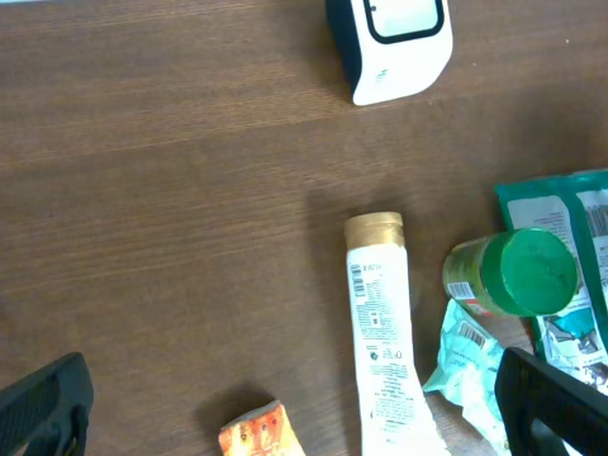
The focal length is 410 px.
the orange packet camera depth	299 millimetres.
the green lid camera depth	302 millimetres.
the white tube at (400, 432) camera depth	307 millimetres.
the green lid width	71 millimetres.
Distance (the white tube at (400, 432), the orange packet at (260, 435))	105 millimetres.
